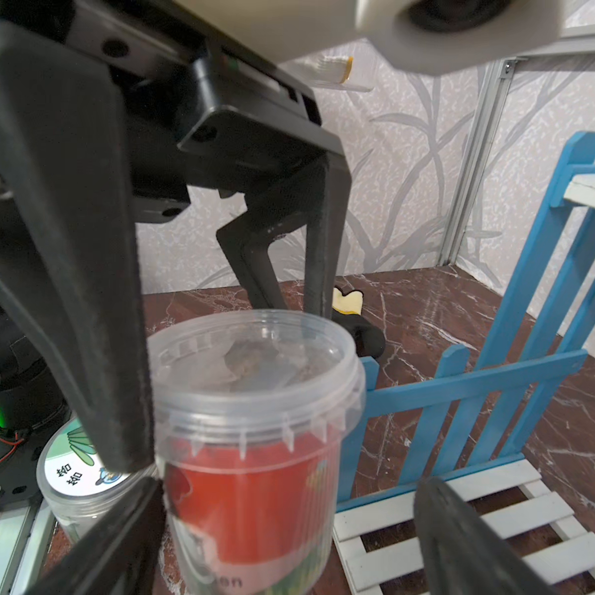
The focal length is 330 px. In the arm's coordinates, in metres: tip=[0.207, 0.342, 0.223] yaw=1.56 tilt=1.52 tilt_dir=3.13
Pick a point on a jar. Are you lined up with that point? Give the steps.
Jar: at (255, 464)
Going straight down, the gripper lands at: (290, 490)
Error right in the picture ~ -0.009 m
Error up in the picture ~ -0.010 m (as if seen from straight overhead; perspective puts the point's pixel above the landing spot)
Picture right, in the arm's axes = (cos(yaw), sin(yaw)) = (cos(1.56), sin(1.56)) = (0.011, 1.000)
Picture up, in the arm's axes = (-sin(yaw), cos(yaw)) = (-1.000, 0.011)
Move = error right * picture right + error up * picture up = -0.009 * (0.011, 1.000) + (-0.010) * (-1.000, 0.011) = (0.010, -0.009) m
Goal = tip + move = (0.207, 0.342) + (0.010, -0.009) = (0.217, 0.333) m
Length of the move = sqrt(0.010**2 + (-0.009)**2) = 0.013 m
Lined up (within 0.02 m)? 0.013 < 0.02, so yes
